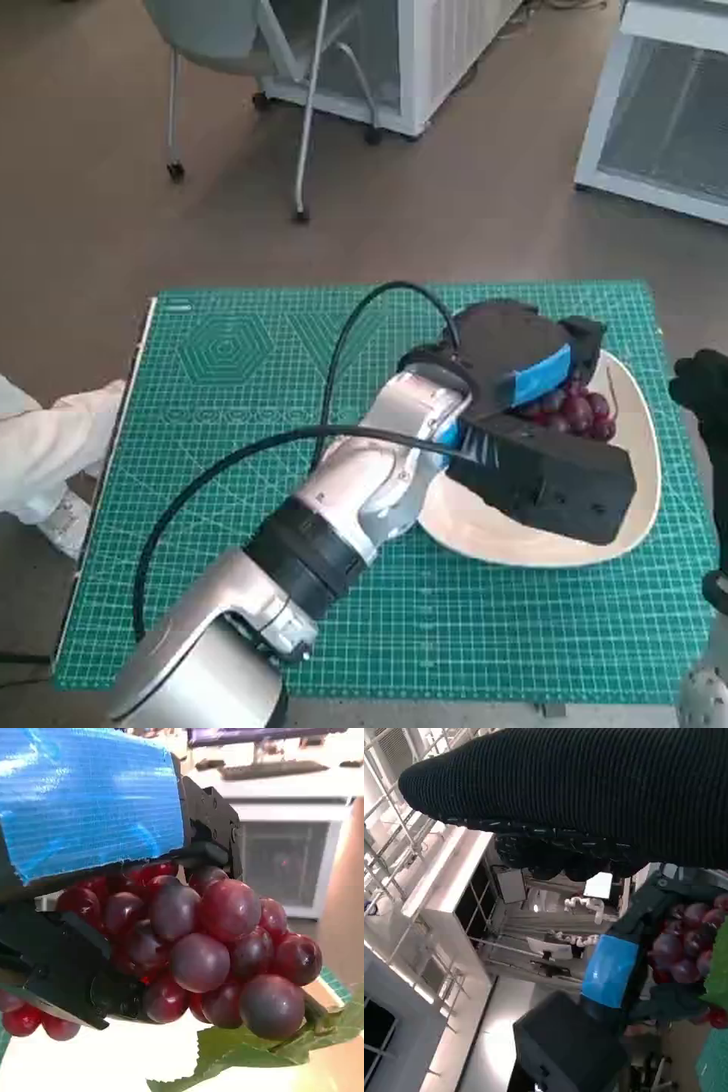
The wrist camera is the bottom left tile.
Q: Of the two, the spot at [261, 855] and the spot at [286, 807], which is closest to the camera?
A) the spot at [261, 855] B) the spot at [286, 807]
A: B
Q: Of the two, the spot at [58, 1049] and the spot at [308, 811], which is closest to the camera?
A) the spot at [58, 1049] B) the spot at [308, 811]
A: A
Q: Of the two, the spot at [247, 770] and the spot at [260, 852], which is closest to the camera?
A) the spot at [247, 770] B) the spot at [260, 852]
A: A
